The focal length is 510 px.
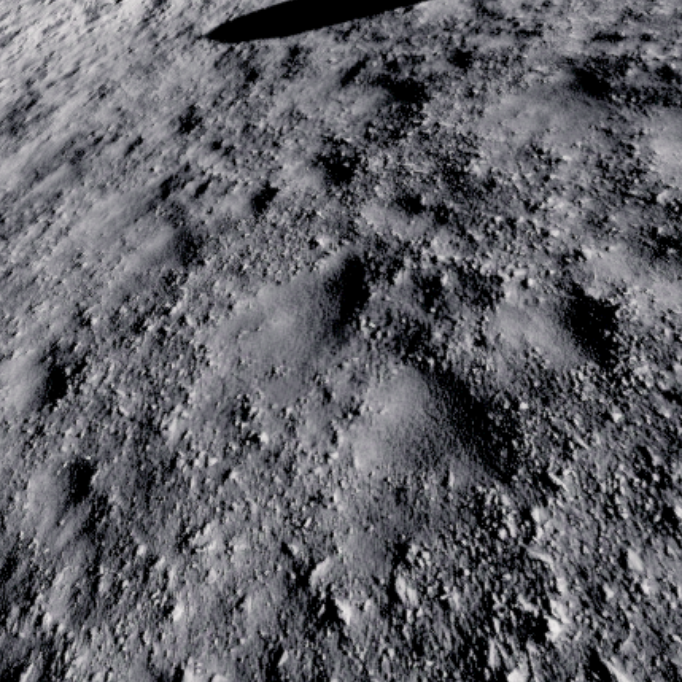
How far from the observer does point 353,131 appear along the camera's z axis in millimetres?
7087

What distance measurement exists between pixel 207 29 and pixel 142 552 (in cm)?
1382

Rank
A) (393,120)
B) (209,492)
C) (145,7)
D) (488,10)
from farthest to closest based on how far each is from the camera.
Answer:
(145,7) > (488,10) > (393,120) > (209,492)

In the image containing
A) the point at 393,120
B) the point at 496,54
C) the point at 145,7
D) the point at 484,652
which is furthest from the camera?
the point at 145,7

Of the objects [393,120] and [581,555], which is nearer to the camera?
[581,555]

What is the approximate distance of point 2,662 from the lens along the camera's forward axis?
3.24 m

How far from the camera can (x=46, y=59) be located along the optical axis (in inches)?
544

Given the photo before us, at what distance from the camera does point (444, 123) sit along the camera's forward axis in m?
6.53

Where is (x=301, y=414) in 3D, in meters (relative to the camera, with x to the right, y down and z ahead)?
(-0.32, 0.54, 3.93)

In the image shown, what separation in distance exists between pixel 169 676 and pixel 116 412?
2204 millimetres

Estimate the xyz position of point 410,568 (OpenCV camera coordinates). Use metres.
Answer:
(0.37, 1.27, 3.04)

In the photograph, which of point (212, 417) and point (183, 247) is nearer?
point (212, 417)

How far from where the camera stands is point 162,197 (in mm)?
7126

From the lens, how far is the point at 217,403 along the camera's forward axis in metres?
4.22

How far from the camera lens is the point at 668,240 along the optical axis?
13.8ft

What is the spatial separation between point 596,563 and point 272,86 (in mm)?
9069

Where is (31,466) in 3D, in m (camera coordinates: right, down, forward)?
(-2.71, 1.09, 4.29)

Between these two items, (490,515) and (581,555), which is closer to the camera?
(581,555)

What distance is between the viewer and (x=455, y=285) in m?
4.47

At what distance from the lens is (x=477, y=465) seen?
3.34 meters

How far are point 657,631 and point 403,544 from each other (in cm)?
121

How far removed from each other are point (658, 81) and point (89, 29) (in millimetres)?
16542

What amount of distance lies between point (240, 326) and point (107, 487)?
1770 millimetres
